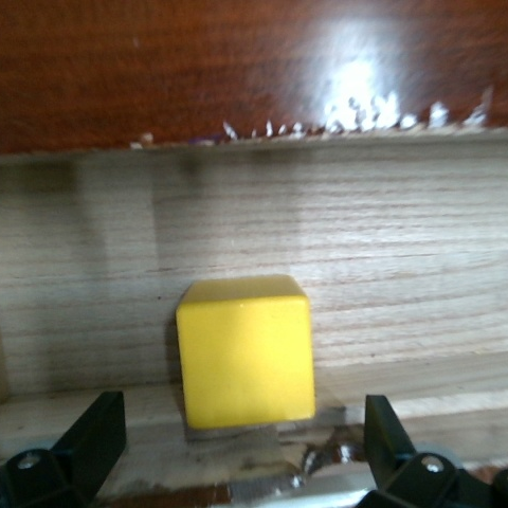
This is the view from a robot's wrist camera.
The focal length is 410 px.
The gripper's vertical error to the yellow block, expressed in its own frame, is 26 millimetres up.
The distance from the camera to the yellow block is 154 millimetres.
